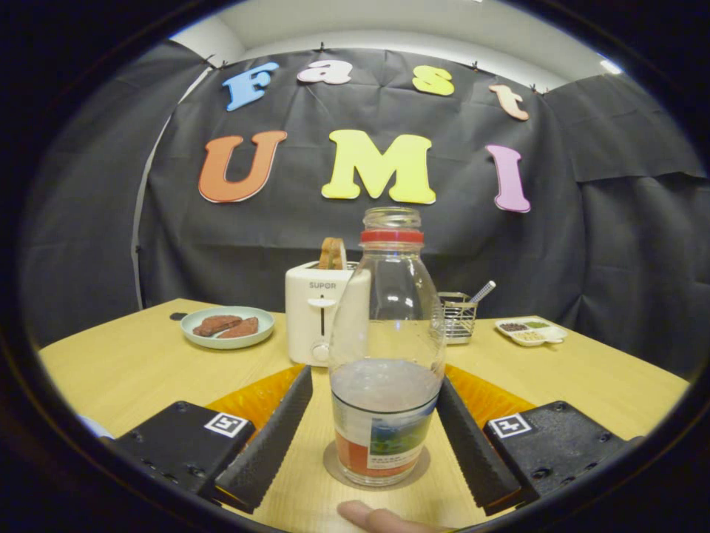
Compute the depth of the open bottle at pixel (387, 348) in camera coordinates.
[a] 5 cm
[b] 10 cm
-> [b] 10 cm
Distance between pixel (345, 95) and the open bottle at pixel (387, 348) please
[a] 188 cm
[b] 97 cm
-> [b] 97 cm
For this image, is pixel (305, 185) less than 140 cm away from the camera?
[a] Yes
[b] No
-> [a] Yes
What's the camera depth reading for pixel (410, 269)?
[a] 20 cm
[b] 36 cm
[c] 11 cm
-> [c] 11 cm
